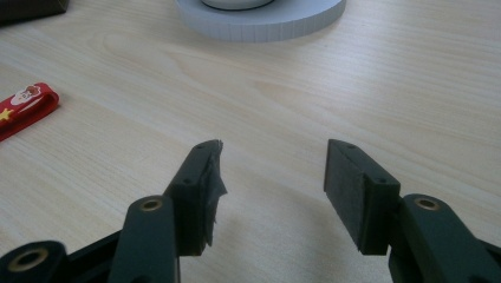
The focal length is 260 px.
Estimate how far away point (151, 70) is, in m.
0.19
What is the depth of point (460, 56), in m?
0.18
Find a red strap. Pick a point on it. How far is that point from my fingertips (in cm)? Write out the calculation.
Where the fingertips would meet: pixel (270, 156), depth ≈ 11.2 cm
Red strap: pixel (33, 103), depth ≈ 16.0 cm
Ahead = object depth - fingertip depth = 16.0 - 11.2 = 4.8 cm
Right of the fingertips ≈ -14.5 cm
Down from the fingertips ≈ -3.1 cm
Straight-line distance = √(ahead² + right² + down²) = √(4.8² + (-14.5)² + (-3.1)²) = 15.6 cm
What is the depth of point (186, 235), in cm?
7.1
